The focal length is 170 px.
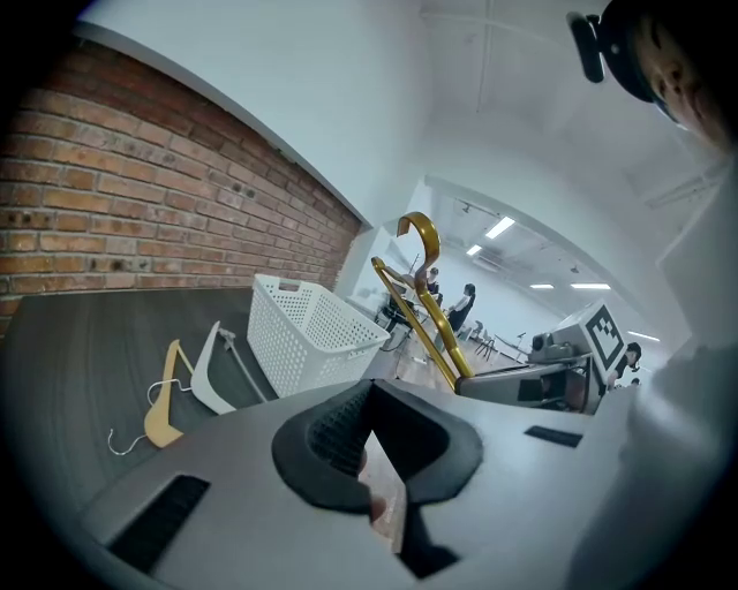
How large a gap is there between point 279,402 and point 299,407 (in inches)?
0.44

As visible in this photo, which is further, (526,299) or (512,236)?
(526,299)

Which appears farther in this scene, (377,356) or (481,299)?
(481,299)

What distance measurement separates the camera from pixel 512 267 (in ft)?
16.28

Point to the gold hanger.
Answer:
[439, 320]

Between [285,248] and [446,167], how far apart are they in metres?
1.65

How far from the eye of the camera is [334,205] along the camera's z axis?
3.749ft

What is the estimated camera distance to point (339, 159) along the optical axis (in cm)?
78.4

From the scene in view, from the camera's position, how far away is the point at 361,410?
9.3 cm

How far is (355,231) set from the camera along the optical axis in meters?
1.56

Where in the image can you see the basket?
[306,334]

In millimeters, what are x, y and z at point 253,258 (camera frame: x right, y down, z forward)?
(-584, -180, 775)

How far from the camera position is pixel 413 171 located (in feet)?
4.79

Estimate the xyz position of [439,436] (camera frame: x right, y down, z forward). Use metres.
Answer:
(0.026, 0.053, 0.051)

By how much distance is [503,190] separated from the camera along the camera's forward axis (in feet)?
4.13

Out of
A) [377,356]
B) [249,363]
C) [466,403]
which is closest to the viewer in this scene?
[466,403]

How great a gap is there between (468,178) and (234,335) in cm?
204.8

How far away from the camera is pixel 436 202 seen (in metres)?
3.67

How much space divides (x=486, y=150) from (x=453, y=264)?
4.69 metres
